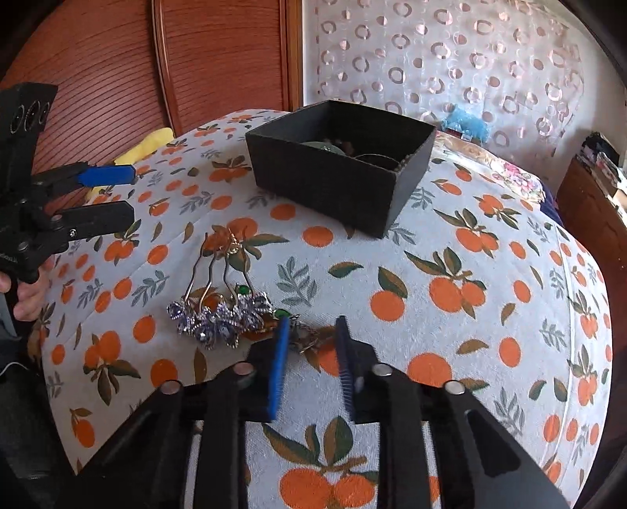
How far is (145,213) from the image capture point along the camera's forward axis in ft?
0.67

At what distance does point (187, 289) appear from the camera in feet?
0.49

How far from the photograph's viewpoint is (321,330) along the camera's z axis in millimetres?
130

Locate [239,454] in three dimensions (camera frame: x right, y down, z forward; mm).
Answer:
(-18, 48, 45)

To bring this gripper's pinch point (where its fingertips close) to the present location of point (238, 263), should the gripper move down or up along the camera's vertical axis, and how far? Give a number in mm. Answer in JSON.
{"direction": "up", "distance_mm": 37}

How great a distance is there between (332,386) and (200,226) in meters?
0.16

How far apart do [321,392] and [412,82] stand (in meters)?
2.13

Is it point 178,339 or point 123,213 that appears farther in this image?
point 178,339

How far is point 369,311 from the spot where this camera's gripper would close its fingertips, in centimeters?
3.4

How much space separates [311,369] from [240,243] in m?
0.10

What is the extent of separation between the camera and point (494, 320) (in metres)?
0.12

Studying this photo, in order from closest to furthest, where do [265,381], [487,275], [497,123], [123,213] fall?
[265,381], [123,213], [487,275], [497,123]

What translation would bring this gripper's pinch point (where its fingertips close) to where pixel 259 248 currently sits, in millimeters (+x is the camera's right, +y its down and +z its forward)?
(-38, -47, 39)

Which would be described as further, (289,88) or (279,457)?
(289,88)

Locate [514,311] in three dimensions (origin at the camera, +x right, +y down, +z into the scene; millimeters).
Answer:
(146, 34, 126)

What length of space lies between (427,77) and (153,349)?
2150 mm

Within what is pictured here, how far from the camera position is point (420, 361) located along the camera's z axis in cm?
11.5

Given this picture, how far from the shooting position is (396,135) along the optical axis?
209 mm

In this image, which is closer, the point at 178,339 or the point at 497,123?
the point at 178,339

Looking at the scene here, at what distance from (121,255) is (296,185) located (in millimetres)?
171

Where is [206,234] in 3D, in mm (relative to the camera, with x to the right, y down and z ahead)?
(-85, -23, 179)

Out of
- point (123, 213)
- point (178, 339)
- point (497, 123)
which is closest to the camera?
point (123, 213)

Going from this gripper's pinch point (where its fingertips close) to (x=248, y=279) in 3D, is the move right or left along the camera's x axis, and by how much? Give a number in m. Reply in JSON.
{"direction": "left", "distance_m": 0.042}

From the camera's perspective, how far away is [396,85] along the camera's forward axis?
4.849 ft

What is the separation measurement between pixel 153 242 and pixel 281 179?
0.12 m

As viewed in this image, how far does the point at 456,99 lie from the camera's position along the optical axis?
1.30 metres

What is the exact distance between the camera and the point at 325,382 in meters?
0.11
